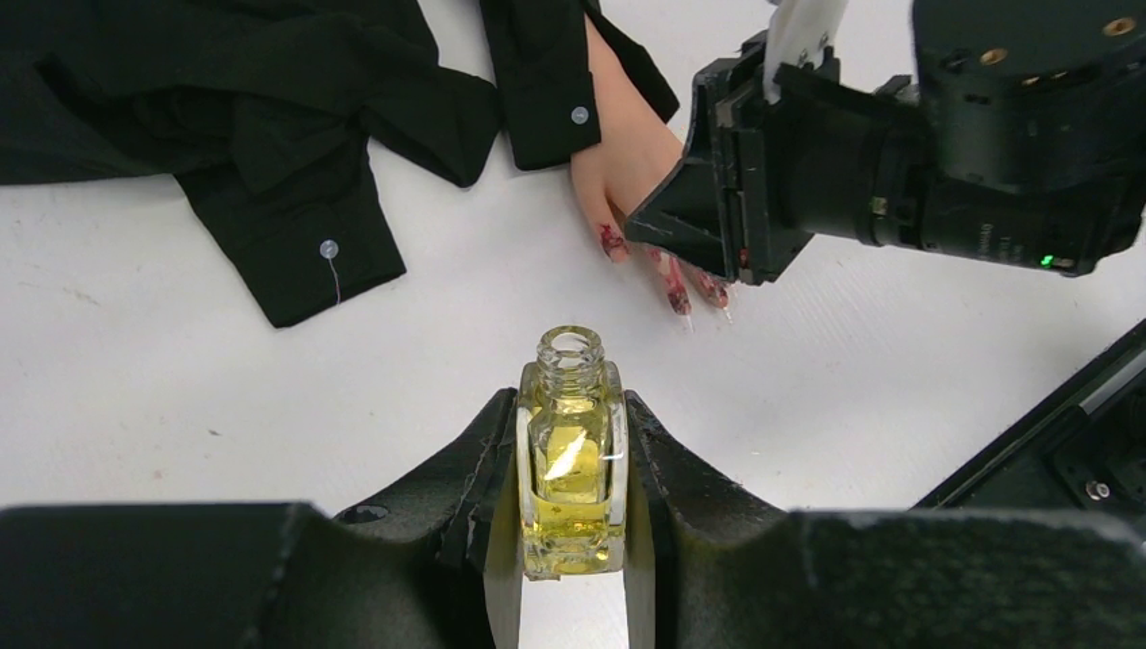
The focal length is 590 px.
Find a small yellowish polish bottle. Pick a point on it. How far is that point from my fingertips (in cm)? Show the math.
Where the fingertips would meet: pixel (574, 403), depth ≈ 14.9 cm
Small yellowish polish bottle: pixel (570, 398), depth ≈ 11.7 cm
Ahead = object depth - fingertip depth = 11.7 - 14.9 = -3.2 cm
Right of the fingertips ≈ 0.0 cm
Down from the fingertips ≈ -0.5 cm
Total distance = √(ahead² + right² + down²) = √((-3.2)² + 0.0² + (-0.5)²) = 3.2 cm
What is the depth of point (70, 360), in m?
0.34
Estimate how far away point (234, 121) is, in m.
0.35
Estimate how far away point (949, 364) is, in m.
0.44
